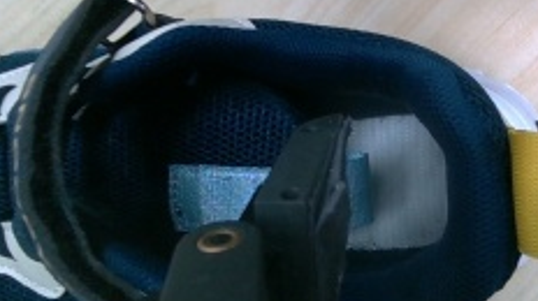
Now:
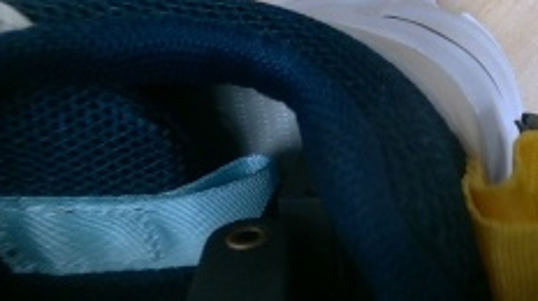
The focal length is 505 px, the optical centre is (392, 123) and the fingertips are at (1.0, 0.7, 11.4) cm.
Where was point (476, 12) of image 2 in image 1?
[515, 87]
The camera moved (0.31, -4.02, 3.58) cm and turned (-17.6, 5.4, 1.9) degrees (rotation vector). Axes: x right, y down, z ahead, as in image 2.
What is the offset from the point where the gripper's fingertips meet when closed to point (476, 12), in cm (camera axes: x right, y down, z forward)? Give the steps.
Same point in image 1: (515, 87)
Lens distortion: small
Without the rotation = (515, 87) rotated by (17.6, -5.4, -1.9) degrees = (468, -79)
Disparity in y = -79 − 12 = -91 px
Pixels from centre = -79 − 123 = -202 px
Depth = (focal length × move down − pixels from centre × move ahead) / disparity = (505 × (-4.02) − (-202) × 3.58) / (-91) = (-2030.1 − (-723.16)) / (-91) = -1306.94 / (-91) = 14.4 cm
Right of the camera = (x − centre x) × depth / focal length = (476 − 392) × 14.4 / 505 = 2.4 cm
Down from the camera = (y − centre y) × depth / focal length = (12 − 123) × 14.4 / 505 = -3.2 cm
Offset = (right, down, depth) − fingertips = (2.4, -3.2, 14.4) − (1.0, 0.7, 11.4) = (1.4, -3.9, 3.0) cm
Is that point where the fingertips would close? no
